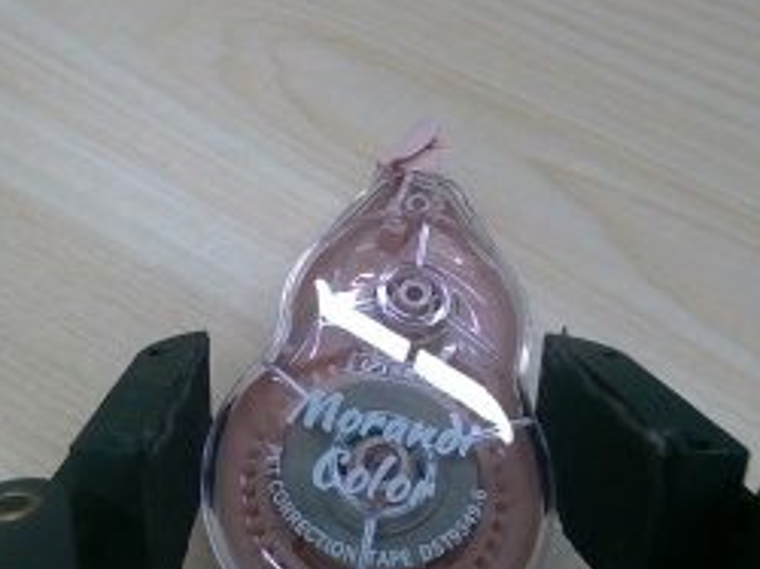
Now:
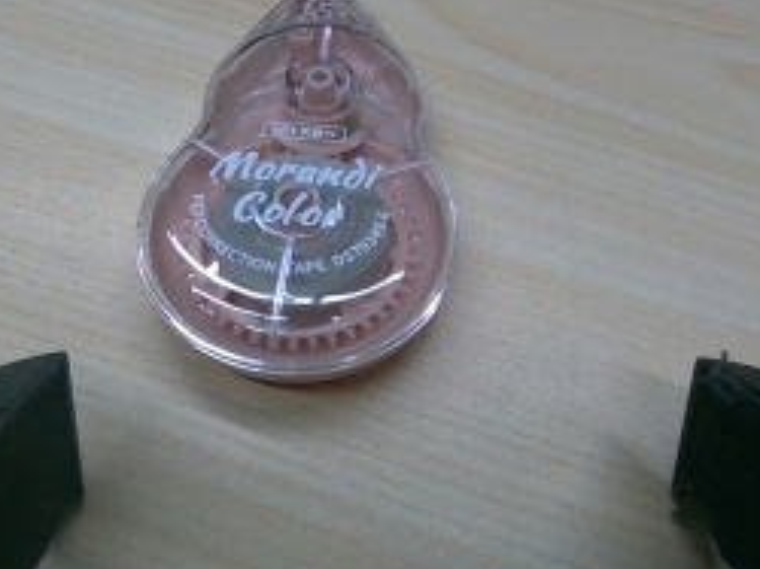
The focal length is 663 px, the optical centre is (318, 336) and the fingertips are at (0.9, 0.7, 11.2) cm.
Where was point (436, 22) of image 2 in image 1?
[612, 249]
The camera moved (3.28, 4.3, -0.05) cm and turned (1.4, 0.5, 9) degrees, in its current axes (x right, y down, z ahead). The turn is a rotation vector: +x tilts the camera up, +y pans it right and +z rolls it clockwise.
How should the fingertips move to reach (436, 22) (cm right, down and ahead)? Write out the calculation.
Same point in image 1: (612, 249)
Lens distortion: small
Corrected for the turn = (612, 249) rotated by (-1.4, -0.5, -9) degrees = (588, 222)
Disparity in y = 222 - 22 = 200 px
Pixels from centre = 222 - 336 = -114 px
Depth = (focal length × move down - pixels from centre × move ahead) / disparity = (663 × 4.3 - (-114) × (-0.05)) / 200 = (2850.9 - 5.7) / 200 = 2845.2 / 200 = 14.2 cm
Right of the camera = (x - centre x) × depth / focal length = (436 - 318) × 14.2 / 663 = 2.5 cm
Down from the camera = (y - centre y) × depth / focal length = (22 - 336) × 14.2 / 663 = -6.7 cm
Offset = (right, down, depth) - fingertips = (2.5, -6.7, 14.2) - (0.9, 0.7, 11.2) = (1.6, -7.4, 3.0) cm
Between the fingers? no
